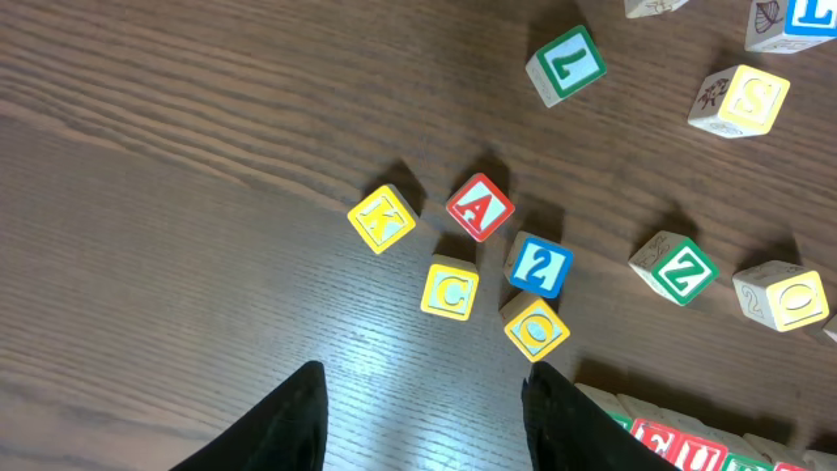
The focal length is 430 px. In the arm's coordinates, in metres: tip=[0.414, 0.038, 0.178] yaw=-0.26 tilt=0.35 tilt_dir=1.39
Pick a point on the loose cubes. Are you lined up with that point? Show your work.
Loose cubes: at (510, 262)
Where the gripper would land: (428, 259)
Error right in the image ≈ 0.051 m
Error up in the image ≈ 0.000 m
Image right, in the arm's axes = (cos(yaw), sin(yaw)) = (cos(-0.26), sin(-0.26)) = (0.966, -0.257)
Image up, in the arm's axes = (-sin(yaw), cos(yaw)) = (0.257, 0.966)
Move = error right × image right + error up × image up = 0.051 × (0.966, -0.257) + 0.000 × (0.257, 0.966) = (0.049, -0.013) m
Goal = tip + move = (0.414, 0.038) + (0.049, -0.013) = (0.463, 0.025) m
Length of the move = √(0.049² + (-0.013)²) = 0.051 m
Lined up (within 0.02 m)? 0.051 ≥ 0.02, so no
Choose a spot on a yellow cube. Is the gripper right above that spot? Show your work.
Yellow cube: at (739, 101)
Where the gripper would land: (428, 259)
Error right in the image ≈ 0.168 m
Error up in the image ≈ 0.094 m
Image right, in the arm's axes = (cos(yaw), sin(yaw)) = (cos(-0.26), sin(-0.26)) = (0.966, -0.257)
Image up, in the arm's axes = (-sin(yaw), cos(yaw)) = (0.257, 0.966)
Move = error right × image right + error up × image up = 0.168 × (0.966, -0.257) + 0.094 × (0.257, 0.966) = (0.186, 0.048) m
Goal = tip + move = (0.414, 0.038) + (0.186, 0.048) = (0.600, 0.086) m
Length of the move = √(0.186² + 0.048²) = 0.192 m
Lined up (within 0.02 m)? 0.192 ≥ 0.02, so no
